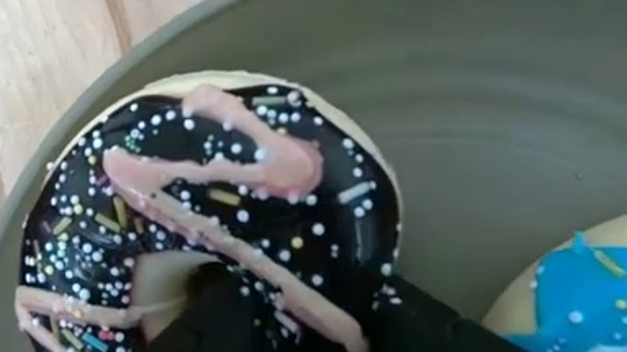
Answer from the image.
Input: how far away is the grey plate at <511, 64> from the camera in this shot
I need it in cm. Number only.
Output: 9.9
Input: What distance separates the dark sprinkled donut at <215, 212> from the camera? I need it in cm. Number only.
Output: 8.0
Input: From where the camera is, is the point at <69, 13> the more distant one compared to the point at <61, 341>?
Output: yes
